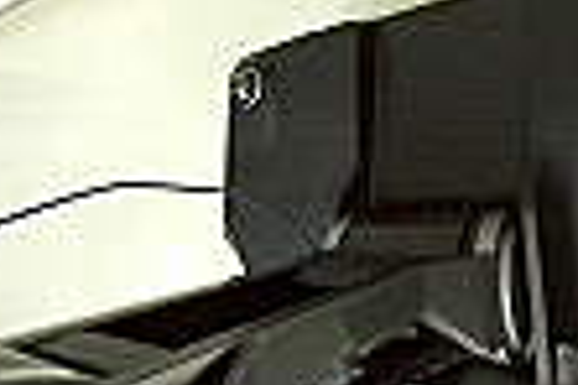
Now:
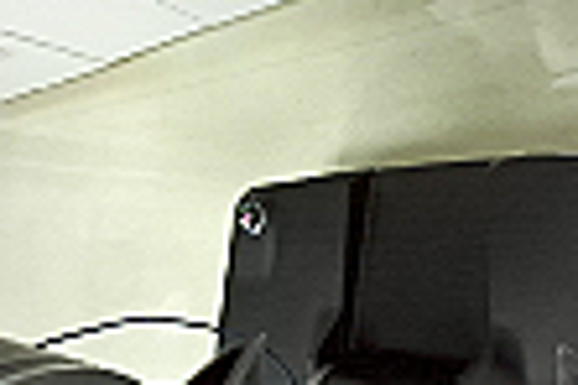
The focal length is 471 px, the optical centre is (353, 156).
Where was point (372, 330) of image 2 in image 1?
[392, 185]
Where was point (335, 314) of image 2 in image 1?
[351, 173]
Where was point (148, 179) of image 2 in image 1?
[131, 92]
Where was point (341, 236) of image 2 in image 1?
[351, 86]
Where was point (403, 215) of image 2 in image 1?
[418, 59]
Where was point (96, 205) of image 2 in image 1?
[80, 128]
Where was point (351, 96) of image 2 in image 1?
out of view
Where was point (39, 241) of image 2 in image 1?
[26, 174]
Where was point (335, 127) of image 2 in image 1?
[329, 3]
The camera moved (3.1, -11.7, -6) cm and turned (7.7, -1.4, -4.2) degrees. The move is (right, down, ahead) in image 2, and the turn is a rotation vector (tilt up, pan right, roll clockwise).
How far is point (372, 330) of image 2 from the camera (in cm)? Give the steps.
Match in image 1: (392, 185)
Lens distortion: small
With the camera's turn undone = (392, 185) rotated by (-7.7, 1.4, 4.2) degrees = (400, 253)
Shift in y = 253 - 330 = -77 px
Pixels from centre = 253 - 156 = 97 px
Depth = (focal length * move down - pixels from centre * move ahead) / shift = (471 * (-11.7) - 97 * (-6)) / (-77) = (-5510.7 - (-582)) / (-77) = -4928.7 / (-77) = 64.0 cm
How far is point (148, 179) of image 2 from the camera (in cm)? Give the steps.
Match in image 1: (131, 92)
Lens distortion: small
With the camera's turn undone = (131, 92) rotated by (-7.7, 1.4, 4.2) degrees = (150, 141)
Shift in y = 141 - 179 = -38 px
Pixels from centre = 141 - 156 = -15 px
Depth = (focal length * move down - pixels from centre * move ahead) / shift = (471 * (-11.7) - (-15) * (-6)) / (-38) = (-5510.7 - 90) / (-38) = -5600.7 / (-38) = 147.4 cm
